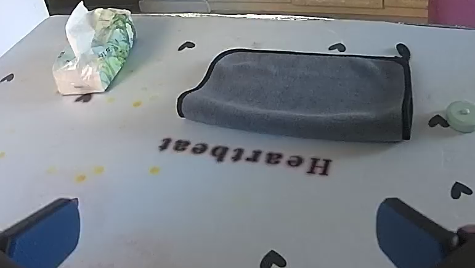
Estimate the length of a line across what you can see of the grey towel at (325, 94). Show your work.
Real size ≈ 31.0 cm
Opposite edges: (178, 99), (412, 92)
Size in the image = √((412 − 178)² + (99 − 92)²) = 234 px
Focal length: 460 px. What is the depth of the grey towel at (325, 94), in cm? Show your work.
Distance from the camera = focal length × real size ÷ size in the image = 460 × 31.0 ÷ 234 = 60.9 cm
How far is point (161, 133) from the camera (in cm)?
61.7
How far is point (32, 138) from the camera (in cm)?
65.1
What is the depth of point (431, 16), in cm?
193.9
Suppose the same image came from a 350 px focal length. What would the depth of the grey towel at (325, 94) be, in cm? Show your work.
Distance from the camera = focal length × real size ÷ size in the image = 350 × 31.0 ÷ 234 = 46.4 cm
